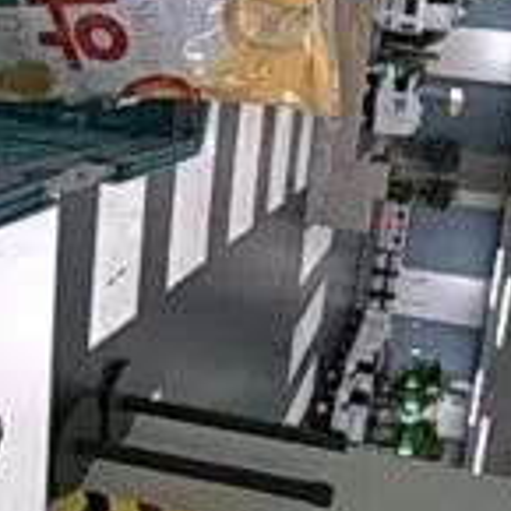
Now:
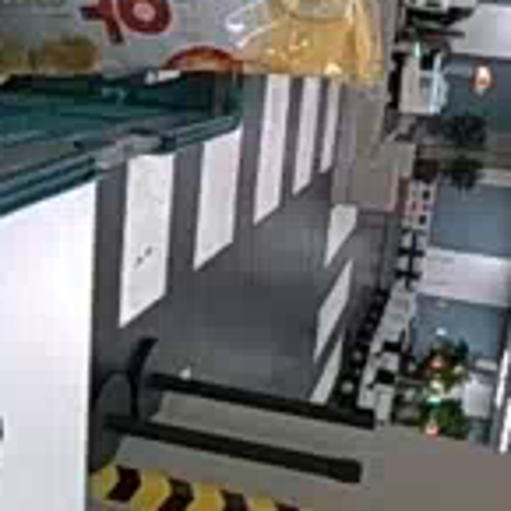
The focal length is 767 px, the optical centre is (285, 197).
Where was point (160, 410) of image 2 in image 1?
[131, 433]
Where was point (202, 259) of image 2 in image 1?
[175, 279]
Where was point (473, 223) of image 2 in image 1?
[448, 244]
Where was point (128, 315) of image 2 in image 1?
[99, 336]
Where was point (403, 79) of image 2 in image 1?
[378, 100]
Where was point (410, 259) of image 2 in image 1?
[385, 279]
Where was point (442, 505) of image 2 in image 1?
out of view
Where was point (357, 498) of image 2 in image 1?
out of view
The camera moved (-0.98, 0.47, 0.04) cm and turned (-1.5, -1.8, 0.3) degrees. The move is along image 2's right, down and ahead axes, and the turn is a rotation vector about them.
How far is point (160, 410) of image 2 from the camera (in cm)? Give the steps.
In image 1: (131, 433)
Lens distortion: small
Without the rotation = (131, 433) rotated by (1.5, 1.8, -0.3) degrees = (158, 411)
Disparity in x = 158 - 160 = -2 px, too small to triangulate
Depth by eye ≈ 312.7 cm
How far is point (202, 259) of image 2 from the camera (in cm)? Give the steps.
In image 1: (175, 279)
Lens distortion: small
Without the rotation = (175, 279) rotated by (1.5, 1.8, -0.3) degrees = (200, 259)
Disparity in x = 200 - 202 = -2 px, too small to triangulate
Depth by eye ≈ 344.4 cm
